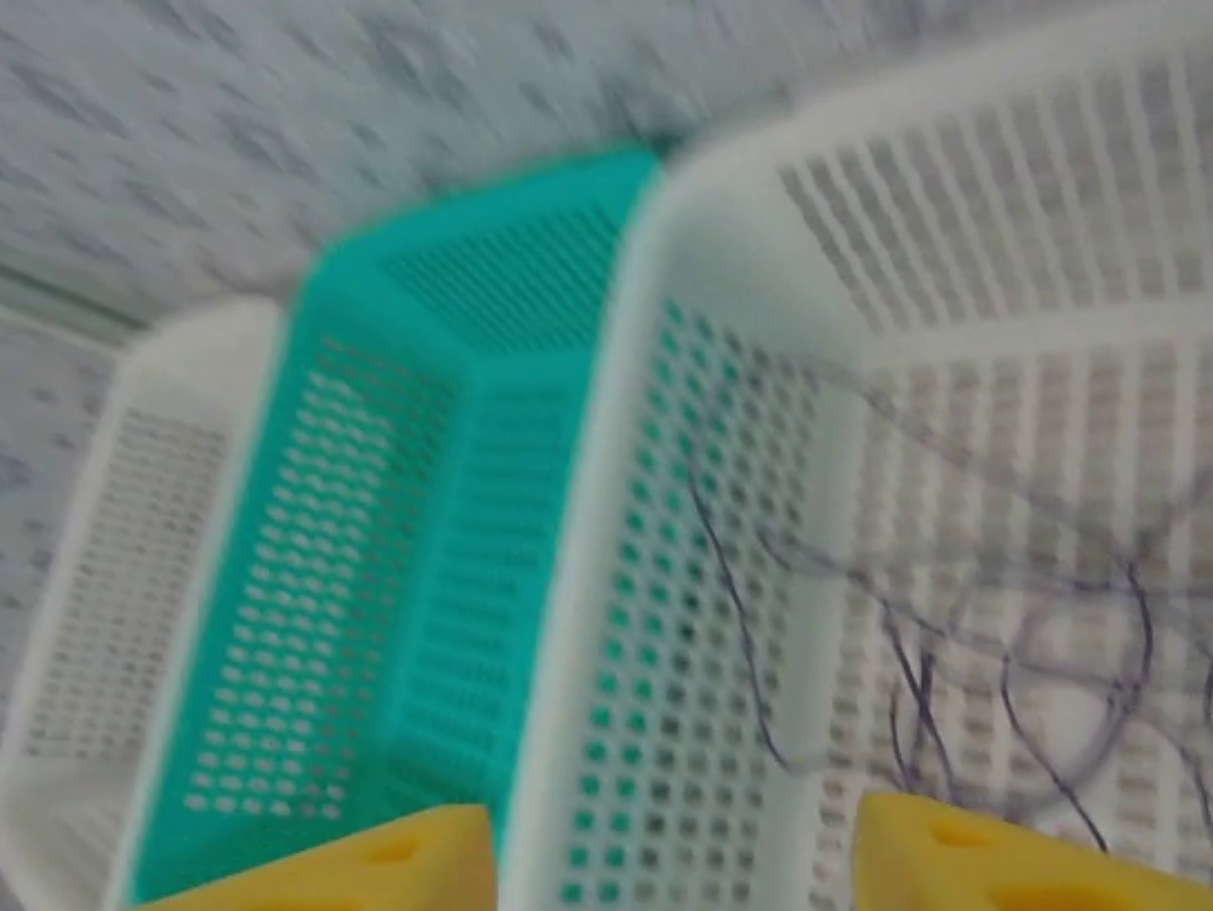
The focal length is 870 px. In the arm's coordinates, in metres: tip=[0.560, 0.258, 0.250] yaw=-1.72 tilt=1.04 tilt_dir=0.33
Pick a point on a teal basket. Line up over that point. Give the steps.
Teal basket: pixel (357, 687)
Going straight down, the gripper lands at: (1135, 873)
Offset right in the picture ≈ -0.364 m
Offset up in the picture ≈ 0.108 m
Picture right, in the arm's axes = (cos(yaw), sin(yaw)) = (cos(-1.72), sin(-1.72)) = (-0.149, -0.989)
Picture up, in the arm's axes = (-sin(yaw), cos(yaw)) = (0.989, -0.149)
Move = offset right × picture right + offset up × picture up = -0.364 × (-0.149, -0.989) + 0.108 × (0.989, -0.149) = (0.161, 0.344) m
Target = tip + move = (0.560, 0.258) + (0.161, 0.344) = (0.721, 0.602) m
Distance to move = √(0.161² + 0.344²) = 0.380 m
Lined up before the move (within 0.02 m)? 0.380 ≥ 0.02, so no
